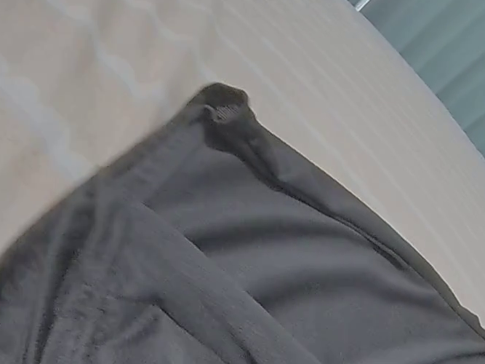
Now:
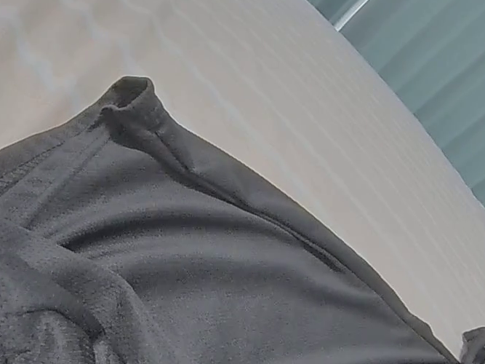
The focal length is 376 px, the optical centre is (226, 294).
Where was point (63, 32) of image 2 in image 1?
[134, 33]
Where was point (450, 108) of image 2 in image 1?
[472, 90]
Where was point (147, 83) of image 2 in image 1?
[243, 96]
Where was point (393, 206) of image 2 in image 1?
[435, 198]
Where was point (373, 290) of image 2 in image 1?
[431, 285]
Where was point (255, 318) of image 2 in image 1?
[346, 320]
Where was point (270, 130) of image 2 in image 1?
[328, 129]
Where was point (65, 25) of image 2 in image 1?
[134, 25]
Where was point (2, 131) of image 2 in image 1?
[104, 142]
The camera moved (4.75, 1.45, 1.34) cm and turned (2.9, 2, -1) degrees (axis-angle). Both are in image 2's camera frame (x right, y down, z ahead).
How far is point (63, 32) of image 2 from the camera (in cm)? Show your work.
Match in image 1: (134, 33)
Lens distortion: too large to triangulate
Depth by eye ~ 22.8 cm
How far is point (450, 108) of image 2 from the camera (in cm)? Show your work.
Match in image 1: (472, 90)
Lens distortion: too large to triangulate
Depth by eye ~ 126.0 cm
